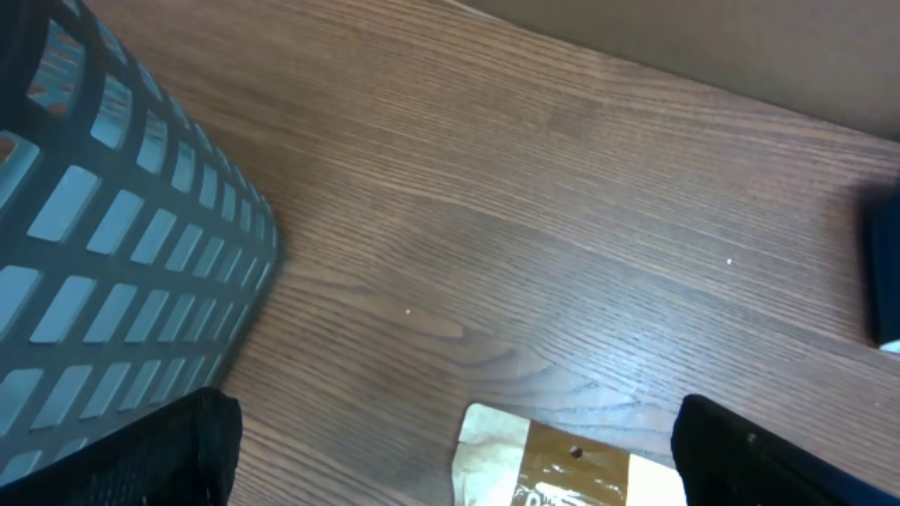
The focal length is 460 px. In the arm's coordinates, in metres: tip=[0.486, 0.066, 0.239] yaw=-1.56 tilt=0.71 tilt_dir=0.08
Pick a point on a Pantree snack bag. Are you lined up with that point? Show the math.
Pantree snack bag: pixel (526, 464)
Going straight down, the gripper lands at: (468, 383)
Offset right in the picture: about 0.038 m
Offset up in the picture: about -0.050 m
Picture right, in the arm's axes = (cos(yaw), sin(yaw)) = (cos(-1.56), sin(-1.56)) = (0.011, -1.000)
Picture up, in the arm's axes = (-sin(yaw), cos(yaw)) = (1.000, 0.011)
Move = offset right * picture right + offset up * picture up = 0.038 * (0.011, -1.000) + (-0.050) * (1.000, 0.011) = (-0.050, -0.039) m
New position = tip + move = (0.486, 0.066) + (-0.050, -0.039) = (0.436, 0.027) m
Length of the move = sqrt((-0.050)^2 + (-0.039)^2) = 0.063 m
Lined up (within 0.02 m)? 0.063 >= 0.02, so no
